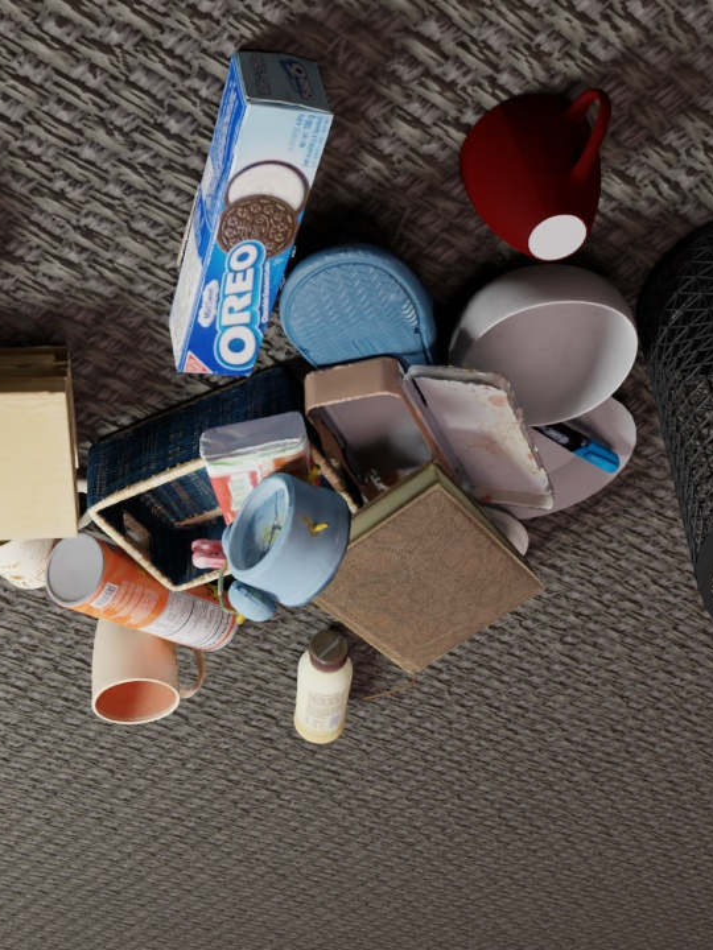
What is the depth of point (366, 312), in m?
0.842
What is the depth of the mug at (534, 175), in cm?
75.9
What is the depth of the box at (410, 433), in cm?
92.3
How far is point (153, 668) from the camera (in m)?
1.115
